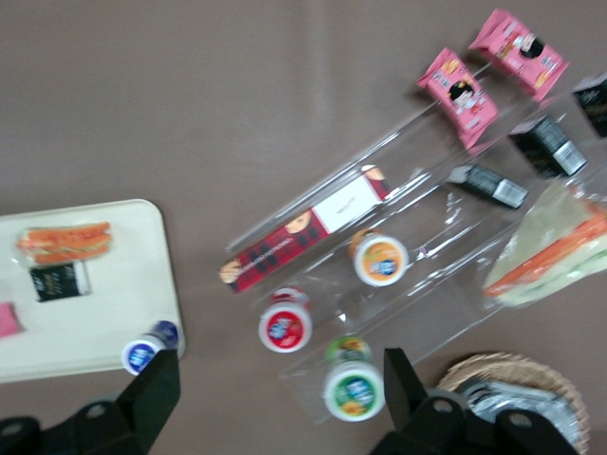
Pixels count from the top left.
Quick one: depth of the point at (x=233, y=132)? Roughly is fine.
Its depth is about 55 centimetres.
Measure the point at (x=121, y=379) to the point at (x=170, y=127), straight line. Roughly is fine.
The distance is about 42 centimetres.
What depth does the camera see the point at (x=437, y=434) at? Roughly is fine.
Its depth is about 8 centimetres.
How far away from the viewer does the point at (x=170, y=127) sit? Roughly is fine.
I'd estimate 55 centimetres.
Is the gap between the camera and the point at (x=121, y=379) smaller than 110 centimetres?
yes
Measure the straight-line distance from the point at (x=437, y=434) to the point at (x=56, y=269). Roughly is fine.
roughly 62 centimetres
